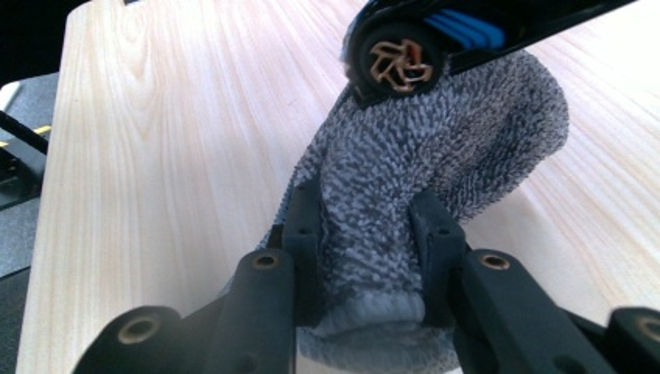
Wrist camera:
How far is the spot at pixel (372, 131) from where the picture was taken?
From where the picture was taken, the spot at pixel (372, 131) is about 0.090 meters away.
I'm trying to tell which is farther from the camera, the spot at pixel (237, 128) or the spot at pixel (383, 340).
Between the spot at pixel (383, 340) and the spot at pixel (237, 128), the one that lies farther from the camera is the spot at pixel (237, 128).
Out of the spot at pixel (235, 303) and the spot at pixel (581, 187), which is closer in?
In the comparison between the spot at pixel (235, 303) and the spot at pixel (581, 187), the closer to the camera is the spot at pixel (235, 303).
